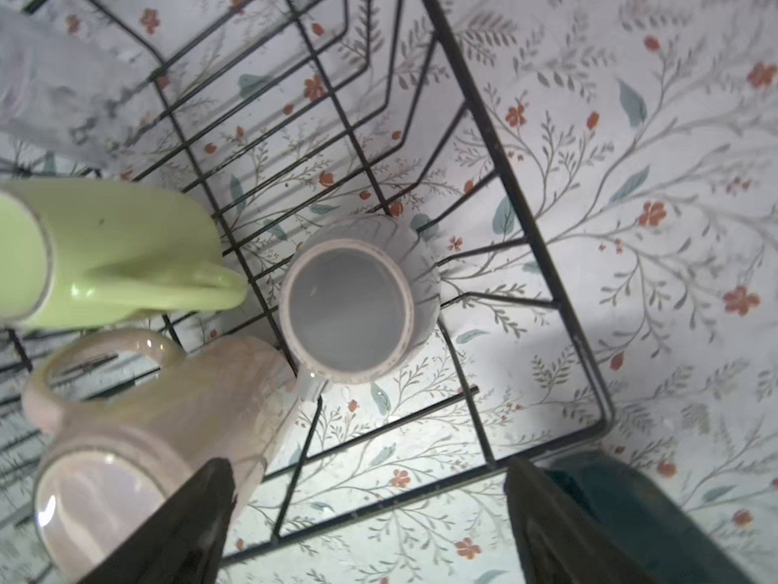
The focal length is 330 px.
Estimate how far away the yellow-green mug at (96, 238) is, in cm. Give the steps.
Actual size ≈ 7.0 cm
Edges: (95, 180), (99, 325)
Size in the image = √((99 - 95)² + (325 - 180)²) = 145 px
Distance = focal length × actual size / size in the image = 330 × 7.0 / 145 = 15.9 cm
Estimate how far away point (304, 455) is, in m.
0.278
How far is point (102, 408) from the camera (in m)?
0.154
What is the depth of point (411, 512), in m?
0.271
